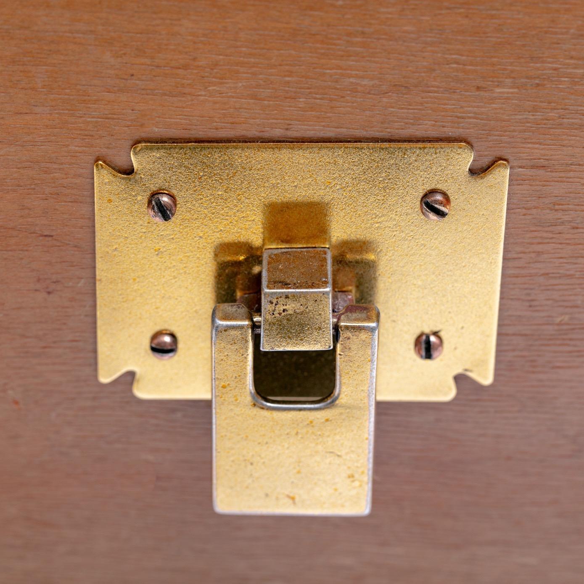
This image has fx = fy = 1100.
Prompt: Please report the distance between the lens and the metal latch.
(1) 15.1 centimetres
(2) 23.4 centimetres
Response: 1

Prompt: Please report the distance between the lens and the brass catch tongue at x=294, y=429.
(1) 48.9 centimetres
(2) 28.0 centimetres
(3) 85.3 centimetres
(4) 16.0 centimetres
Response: 4

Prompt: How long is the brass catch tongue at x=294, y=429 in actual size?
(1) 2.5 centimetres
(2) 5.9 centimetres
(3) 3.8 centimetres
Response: 3

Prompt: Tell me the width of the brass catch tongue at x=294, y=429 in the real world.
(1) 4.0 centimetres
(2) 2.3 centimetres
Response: 2

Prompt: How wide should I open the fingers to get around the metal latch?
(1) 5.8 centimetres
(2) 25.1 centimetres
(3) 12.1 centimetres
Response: 1

